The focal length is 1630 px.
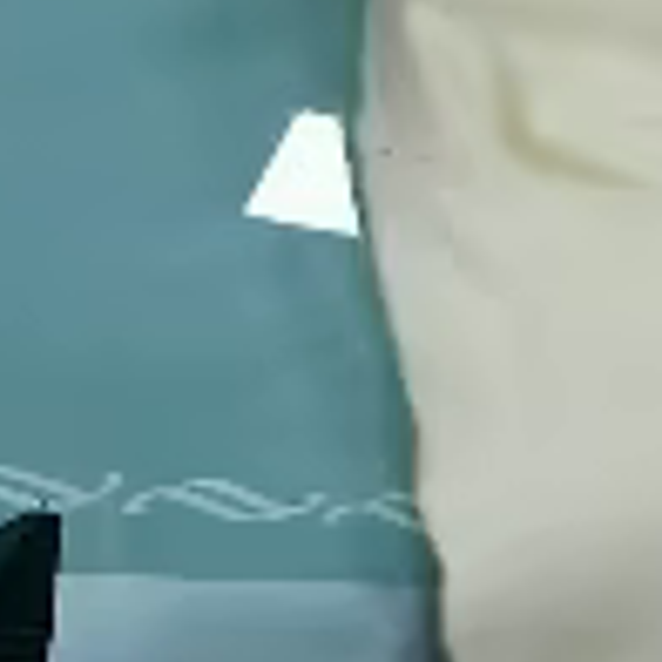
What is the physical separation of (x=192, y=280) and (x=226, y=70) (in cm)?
3.6

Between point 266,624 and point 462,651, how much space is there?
4.5 cm

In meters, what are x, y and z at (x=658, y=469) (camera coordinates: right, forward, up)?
(0.061, 0.302, -0.026)

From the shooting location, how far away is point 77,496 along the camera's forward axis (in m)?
0.26

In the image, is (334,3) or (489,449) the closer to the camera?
(334,3)

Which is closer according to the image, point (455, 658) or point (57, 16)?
point (57, 16)

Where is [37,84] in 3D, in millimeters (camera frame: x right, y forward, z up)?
(-37, 209, 32)

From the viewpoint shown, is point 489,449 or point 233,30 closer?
point 233,30

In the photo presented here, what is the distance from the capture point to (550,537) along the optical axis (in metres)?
0.31

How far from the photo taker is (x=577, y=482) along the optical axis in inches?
11.71

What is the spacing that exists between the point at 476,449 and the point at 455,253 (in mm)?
47

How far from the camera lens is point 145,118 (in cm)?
21.7

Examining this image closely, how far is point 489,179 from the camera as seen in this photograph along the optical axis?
239 millimetres

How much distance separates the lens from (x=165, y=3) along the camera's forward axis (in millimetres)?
206

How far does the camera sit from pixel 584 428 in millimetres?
287

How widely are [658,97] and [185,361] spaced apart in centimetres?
8.1

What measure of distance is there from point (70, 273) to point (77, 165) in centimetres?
1.9

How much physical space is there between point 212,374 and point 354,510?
0.150 feet

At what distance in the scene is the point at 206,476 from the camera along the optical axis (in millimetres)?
268

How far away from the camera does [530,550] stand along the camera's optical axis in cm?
30.6

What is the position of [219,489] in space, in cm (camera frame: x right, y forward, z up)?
(-1.8, 27.1, -2.6)
